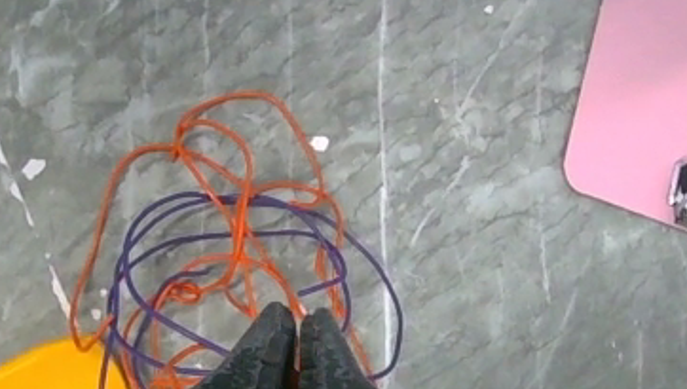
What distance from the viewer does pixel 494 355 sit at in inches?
14.24

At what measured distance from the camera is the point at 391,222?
349mm

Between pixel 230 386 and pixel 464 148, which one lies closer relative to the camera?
pixel 230 386

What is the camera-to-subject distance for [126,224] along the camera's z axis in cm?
31.7

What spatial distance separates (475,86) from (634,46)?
0.083 meters

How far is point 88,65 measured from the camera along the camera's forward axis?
31.5cm

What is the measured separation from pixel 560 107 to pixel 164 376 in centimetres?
20.9

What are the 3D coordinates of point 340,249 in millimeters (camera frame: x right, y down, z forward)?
(-1, 23, 342)

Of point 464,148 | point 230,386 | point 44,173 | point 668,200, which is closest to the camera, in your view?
point 230,386

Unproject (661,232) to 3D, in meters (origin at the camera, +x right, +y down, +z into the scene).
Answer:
(0.150, 0.018, 0.388)

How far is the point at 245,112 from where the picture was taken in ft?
1.090

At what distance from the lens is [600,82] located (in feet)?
1.237

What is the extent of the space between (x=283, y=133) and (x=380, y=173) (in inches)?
1.76

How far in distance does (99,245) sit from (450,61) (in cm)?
16.6

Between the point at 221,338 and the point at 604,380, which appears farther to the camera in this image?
the point at 604,380

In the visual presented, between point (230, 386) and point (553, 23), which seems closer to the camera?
point (230, 386)

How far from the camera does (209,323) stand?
1.069 feet

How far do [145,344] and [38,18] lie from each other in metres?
0.131

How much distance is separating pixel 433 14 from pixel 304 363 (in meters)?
0.270

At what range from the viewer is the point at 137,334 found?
0.318 meters

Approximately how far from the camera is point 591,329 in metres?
0.376

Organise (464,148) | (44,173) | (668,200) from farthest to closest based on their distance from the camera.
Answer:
1. (668,200)
2. (464,148)
3. (44,173)

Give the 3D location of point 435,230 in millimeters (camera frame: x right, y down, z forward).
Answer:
(40, 16, 355)
